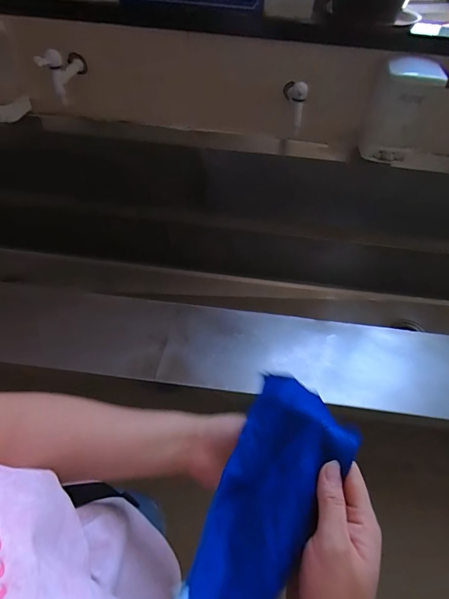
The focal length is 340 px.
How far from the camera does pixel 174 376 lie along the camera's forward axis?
0.672m

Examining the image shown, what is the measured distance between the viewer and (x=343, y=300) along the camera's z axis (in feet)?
3.476

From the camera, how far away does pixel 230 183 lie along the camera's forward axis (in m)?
0.940

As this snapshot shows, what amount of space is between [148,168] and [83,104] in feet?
0.682

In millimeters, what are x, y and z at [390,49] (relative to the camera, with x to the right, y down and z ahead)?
(332, -501, 643)

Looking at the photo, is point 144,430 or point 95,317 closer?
point 144,430

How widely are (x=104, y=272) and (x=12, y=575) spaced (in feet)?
3.365

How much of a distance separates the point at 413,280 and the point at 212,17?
0.845 meters

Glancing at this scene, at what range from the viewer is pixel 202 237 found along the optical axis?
3.376 ft

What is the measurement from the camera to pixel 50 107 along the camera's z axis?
819 mm

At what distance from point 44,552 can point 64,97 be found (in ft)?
2.904

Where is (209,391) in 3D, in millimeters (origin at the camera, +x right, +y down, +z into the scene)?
(-29, 174, 663)

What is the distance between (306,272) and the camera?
3.399 ft

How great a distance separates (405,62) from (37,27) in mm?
736

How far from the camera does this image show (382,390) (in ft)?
2.170

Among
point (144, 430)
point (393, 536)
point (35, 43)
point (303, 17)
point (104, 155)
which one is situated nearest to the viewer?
point (144, 430)

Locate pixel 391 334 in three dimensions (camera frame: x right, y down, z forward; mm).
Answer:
(367, 73, 740)

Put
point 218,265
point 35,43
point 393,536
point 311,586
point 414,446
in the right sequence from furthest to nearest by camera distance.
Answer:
point 414,446 > point 393,536 > point 218,265 > point 35,43 > point 311,586

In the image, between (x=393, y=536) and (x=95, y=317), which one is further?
(x=393, y=536)

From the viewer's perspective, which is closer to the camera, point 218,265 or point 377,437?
point 218,265

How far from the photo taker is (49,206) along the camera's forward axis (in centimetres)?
103.9

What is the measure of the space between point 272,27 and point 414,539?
156.9 centimetres

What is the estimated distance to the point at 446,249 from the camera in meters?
0.892
